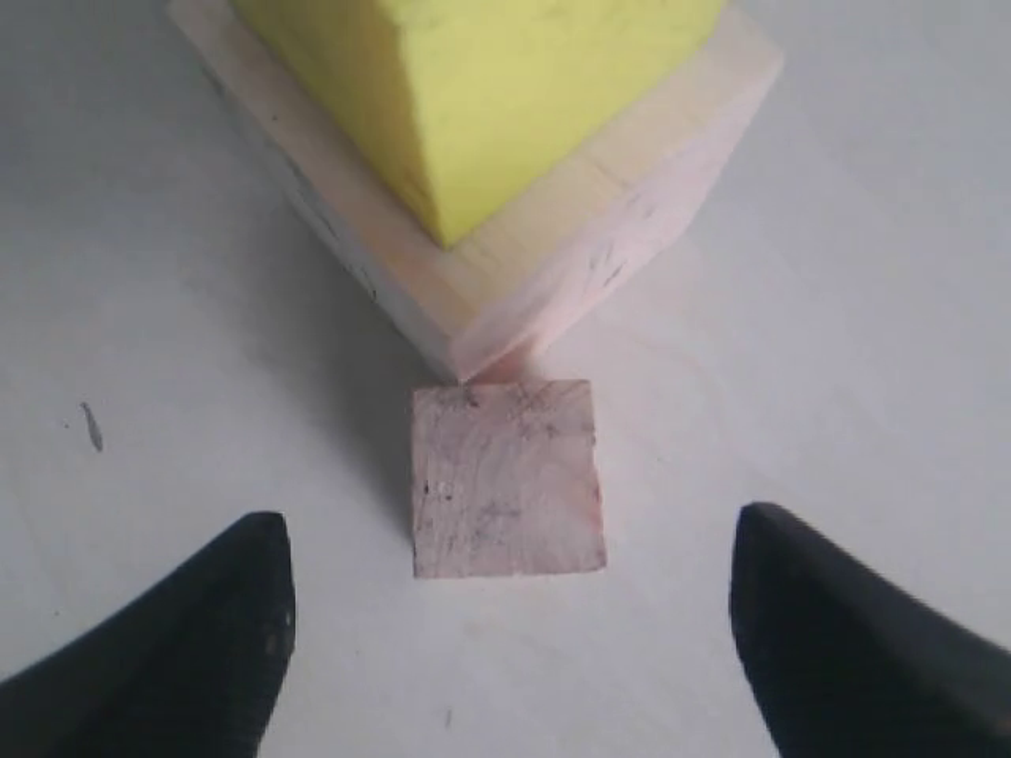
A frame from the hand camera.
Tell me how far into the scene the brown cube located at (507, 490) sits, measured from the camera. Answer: approx. 6.2 in
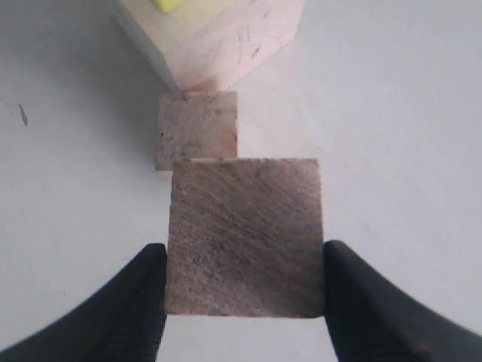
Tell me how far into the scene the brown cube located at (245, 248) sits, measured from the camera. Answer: approx. 4.2 in
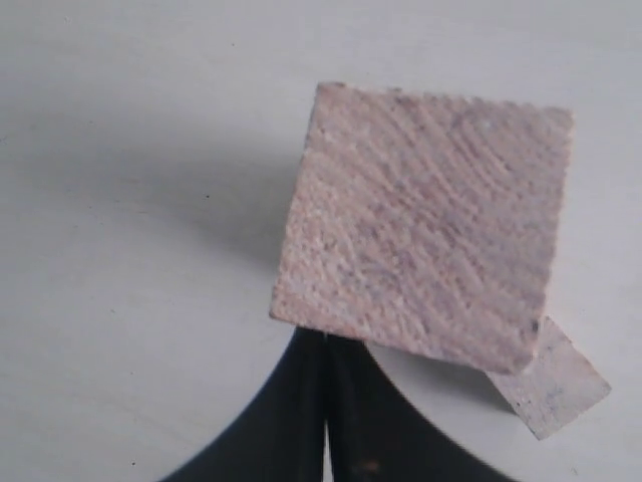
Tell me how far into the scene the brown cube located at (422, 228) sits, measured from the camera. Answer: approx. 3.7 in
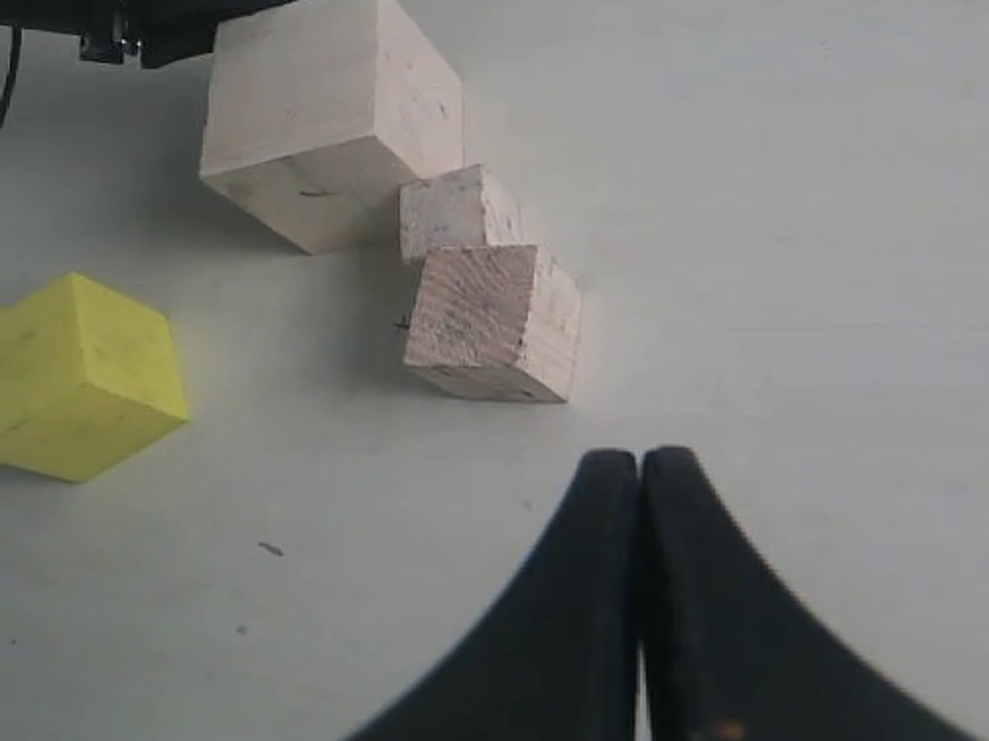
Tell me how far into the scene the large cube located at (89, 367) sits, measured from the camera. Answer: approx. 15.8 in
